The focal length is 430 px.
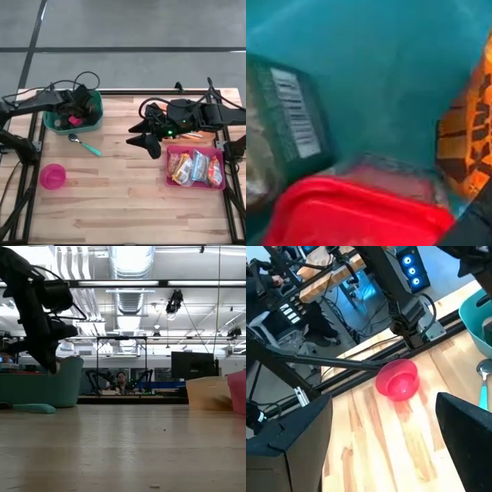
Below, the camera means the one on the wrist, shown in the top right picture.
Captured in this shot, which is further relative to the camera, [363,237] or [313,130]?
[313,130]

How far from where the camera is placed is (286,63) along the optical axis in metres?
0.195

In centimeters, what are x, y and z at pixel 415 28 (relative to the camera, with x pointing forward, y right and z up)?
(18.7, 2.0, 4.1)

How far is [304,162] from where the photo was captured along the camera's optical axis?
0.142m

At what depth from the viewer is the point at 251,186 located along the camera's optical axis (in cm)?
11.3

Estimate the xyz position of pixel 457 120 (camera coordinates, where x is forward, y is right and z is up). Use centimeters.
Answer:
(14.7, 3.1, 0.1)

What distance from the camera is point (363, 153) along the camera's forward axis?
7.37 inches

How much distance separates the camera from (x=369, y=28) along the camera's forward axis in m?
0.190

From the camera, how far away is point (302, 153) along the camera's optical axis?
14.2 centimetres

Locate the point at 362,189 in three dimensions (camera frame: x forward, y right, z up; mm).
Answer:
(111, -1, -17)

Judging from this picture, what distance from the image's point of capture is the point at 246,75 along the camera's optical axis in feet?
0.405

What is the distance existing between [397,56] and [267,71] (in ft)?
0.219

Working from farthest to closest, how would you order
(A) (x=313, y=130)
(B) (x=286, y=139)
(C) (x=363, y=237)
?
1. (A) (x=313, y=130)
2. (B) (x=286, y=139)
3. (C) (x=363, y=237)

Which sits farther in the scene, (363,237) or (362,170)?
(362,170)

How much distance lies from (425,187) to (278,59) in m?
0.091

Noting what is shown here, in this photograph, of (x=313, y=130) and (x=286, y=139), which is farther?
(x=313, y=130)

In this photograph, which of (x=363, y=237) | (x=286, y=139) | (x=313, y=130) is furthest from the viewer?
(x=313, y=130)

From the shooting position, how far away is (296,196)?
11.3 cm

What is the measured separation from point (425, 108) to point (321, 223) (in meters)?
0.089

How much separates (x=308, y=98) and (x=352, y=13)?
1.78 inches

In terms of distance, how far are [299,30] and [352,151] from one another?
5.6 cm

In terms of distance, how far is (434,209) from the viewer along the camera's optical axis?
0.108m

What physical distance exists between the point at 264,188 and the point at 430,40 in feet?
0.330
